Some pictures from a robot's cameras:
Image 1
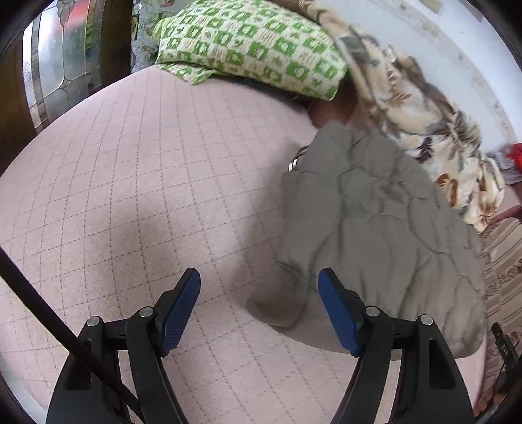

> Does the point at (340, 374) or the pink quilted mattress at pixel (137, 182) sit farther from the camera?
The pink quilted mattress at pixel (137, 182).
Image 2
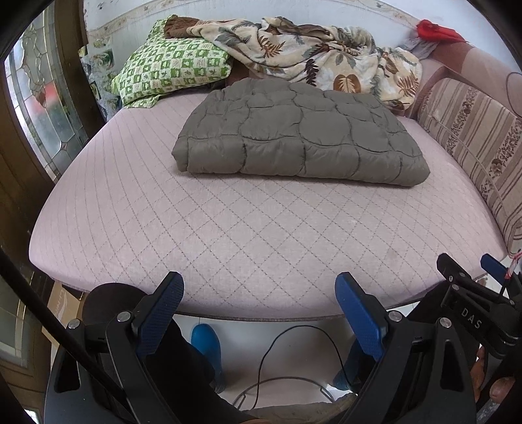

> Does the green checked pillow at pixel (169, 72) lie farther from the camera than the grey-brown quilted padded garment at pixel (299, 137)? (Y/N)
Y.
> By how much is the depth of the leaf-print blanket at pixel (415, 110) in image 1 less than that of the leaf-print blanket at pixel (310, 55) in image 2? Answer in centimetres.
19 centimetres.
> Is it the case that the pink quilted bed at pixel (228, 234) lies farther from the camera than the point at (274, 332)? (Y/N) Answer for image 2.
N.
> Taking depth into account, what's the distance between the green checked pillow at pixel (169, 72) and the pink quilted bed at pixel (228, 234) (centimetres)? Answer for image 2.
68 centimetres.
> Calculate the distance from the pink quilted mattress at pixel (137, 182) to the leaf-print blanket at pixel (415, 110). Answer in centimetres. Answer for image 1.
66 centimetres.
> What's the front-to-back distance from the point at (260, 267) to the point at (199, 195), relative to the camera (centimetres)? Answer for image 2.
7 centimetres.
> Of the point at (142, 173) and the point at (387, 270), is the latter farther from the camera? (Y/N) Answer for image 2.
N.
